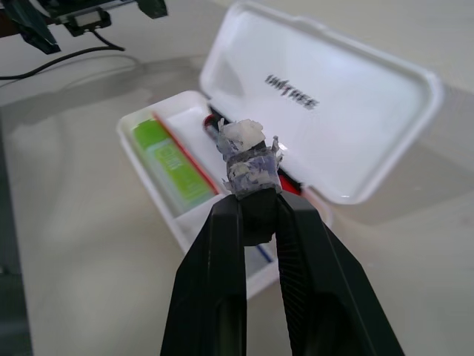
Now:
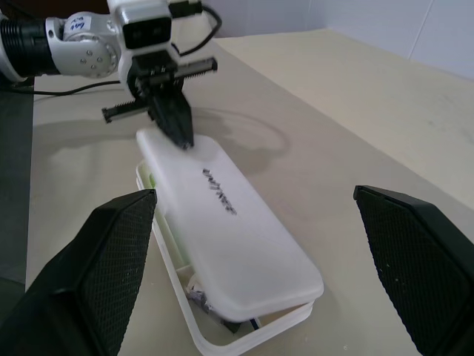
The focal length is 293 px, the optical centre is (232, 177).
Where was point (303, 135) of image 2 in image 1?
hidden
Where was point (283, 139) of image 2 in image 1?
hidden
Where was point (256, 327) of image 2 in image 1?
[270, 259]
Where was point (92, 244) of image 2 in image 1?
on the gripper
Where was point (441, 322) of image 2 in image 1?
on the gripper
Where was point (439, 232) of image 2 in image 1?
on the gripper
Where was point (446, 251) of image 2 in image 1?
on the gripper
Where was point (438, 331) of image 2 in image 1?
on the gripper
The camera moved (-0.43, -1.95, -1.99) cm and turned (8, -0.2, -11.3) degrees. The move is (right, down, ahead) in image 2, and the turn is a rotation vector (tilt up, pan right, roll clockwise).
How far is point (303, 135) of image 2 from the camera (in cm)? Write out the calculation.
Same point in image 1: hidden, so can't triangulate
Estimated depth ≈ 39.8 cm
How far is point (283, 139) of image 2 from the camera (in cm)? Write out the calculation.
Same point in image 1: hidden, so can't triangulate
Estimated depth ≈ 38.6 cm
